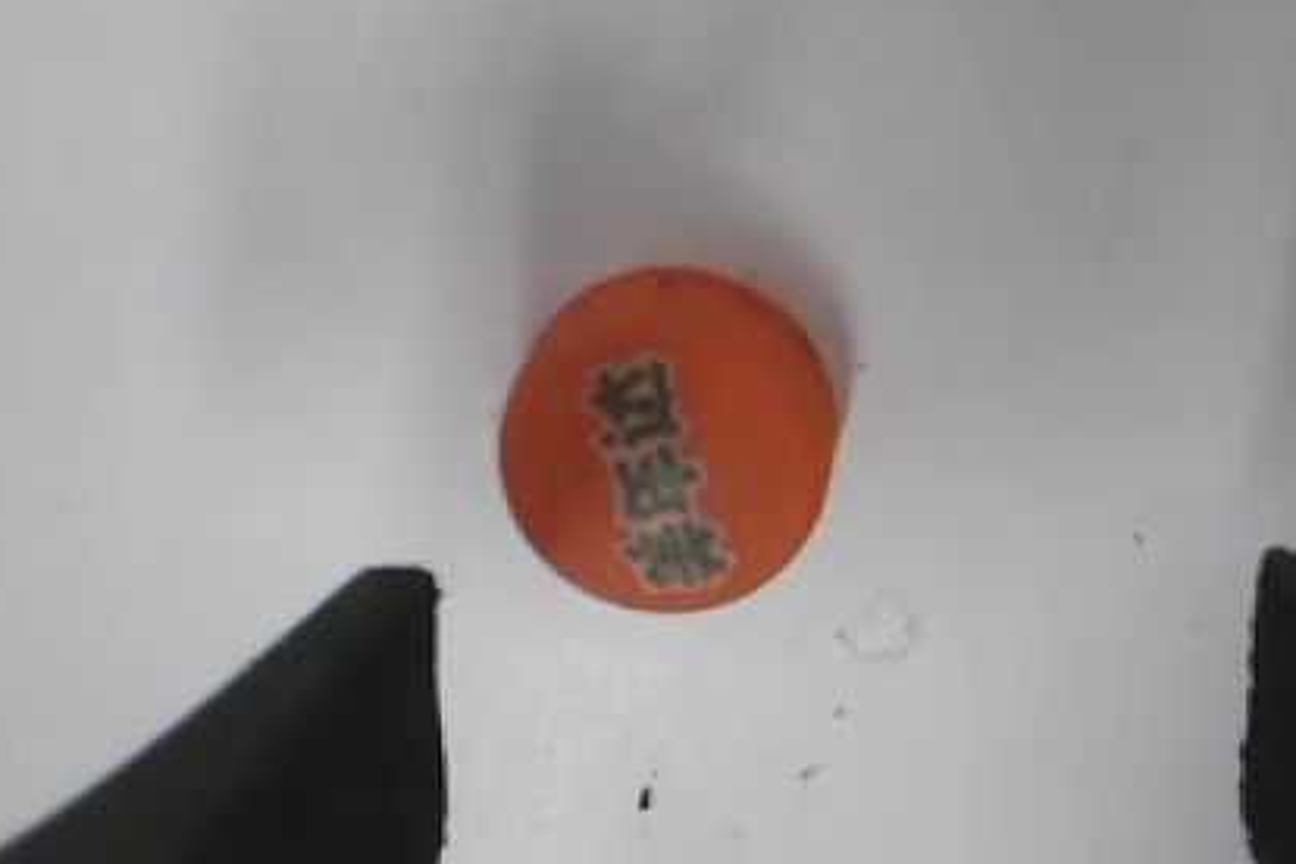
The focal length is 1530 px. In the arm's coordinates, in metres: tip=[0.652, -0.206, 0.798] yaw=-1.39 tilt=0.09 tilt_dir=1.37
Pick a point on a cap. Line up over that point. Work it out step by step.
Cap: at (674, 436)
Spot straight below the gripper: (866, 528)
Error right in the image ≈ -0.016 m
Error up in the image ≈ 0.015 m
Image right, in the arm's axes = (cos(yaw), sin(yaw)) = (cos(-1.39), sin(-1.39)) = (0.180, -0.984)
Image up, in the arm's axes = (-sin(yaw), cos(yaw)) = (0.984, 0.180)
Move = error right · image right + error up · image up = -0.016 · (0.180, -0.984) + 0.015 · (0.984, 0.180) = (0.012, 0.018) m
Goal = tip + move = (0.652, -0.206) + (0.012, 0.018) = (0.664, -0.188) m
Distance to move = √(0.012² + 0.018²) = 0.022 m
Lined up before moving (within 0.02 m)? 0.022 ≥ 0.02, so no
